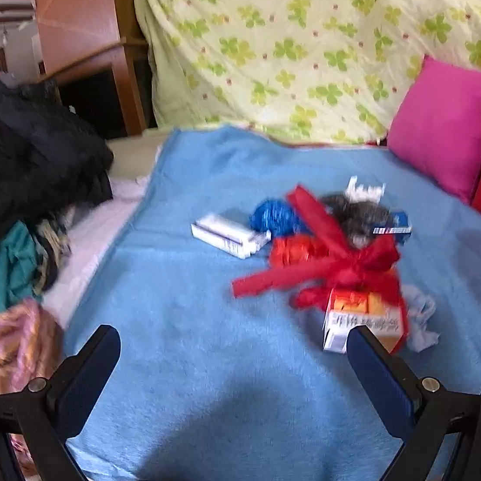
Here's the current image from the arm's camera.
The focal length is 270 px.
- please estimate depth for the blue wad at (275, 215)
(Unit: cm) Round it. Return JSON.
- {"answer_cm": 38}
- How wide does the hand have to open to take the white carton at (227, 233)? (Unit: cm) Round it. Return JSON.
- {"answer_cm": 5}
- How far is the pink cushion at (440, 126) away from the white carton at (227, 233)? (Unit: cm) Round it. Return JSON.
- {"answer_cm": 56}
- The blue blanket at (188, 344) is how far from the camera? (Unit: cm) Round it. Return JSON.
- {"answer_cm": 28}
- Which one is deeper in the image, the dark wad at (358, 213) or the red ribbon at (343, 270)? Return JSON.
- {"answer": "dark wad"}
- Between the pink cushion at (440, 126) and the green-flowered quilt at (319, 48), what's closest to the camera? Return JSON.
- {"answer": "pink cushion"}
